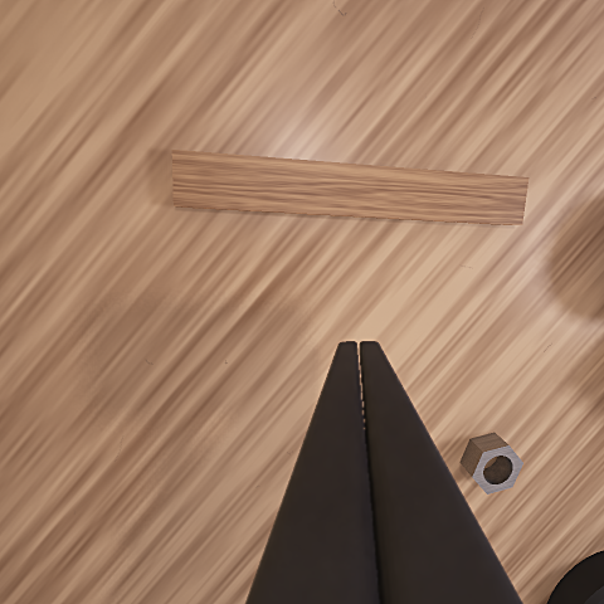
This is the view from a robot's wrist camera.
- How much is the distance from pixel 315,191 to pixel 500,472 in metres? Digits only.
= 0.178
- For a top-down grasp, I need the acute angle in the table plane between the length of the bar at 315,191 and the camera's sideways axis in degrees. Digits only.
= 2
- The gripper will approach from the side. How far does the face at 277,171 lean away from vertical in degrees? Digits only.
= 90
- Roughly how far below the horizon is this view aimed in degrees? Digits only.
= 78
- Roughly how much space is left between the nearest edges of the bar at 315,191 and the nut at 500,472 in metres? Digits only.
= 0.113
